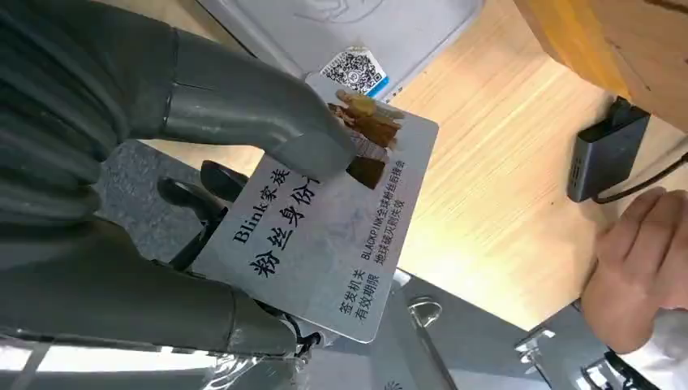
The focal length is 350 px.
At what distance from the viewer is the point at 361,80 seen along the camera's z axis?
0.12 m

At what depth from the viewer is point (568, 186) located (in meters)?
0.29

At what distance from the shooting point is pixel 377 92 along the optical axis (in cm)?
12.0

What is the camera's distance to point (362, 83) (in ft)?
0.38

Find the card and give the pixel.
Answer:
(324,231)

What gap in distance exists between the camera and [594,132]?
24.8 centimetres
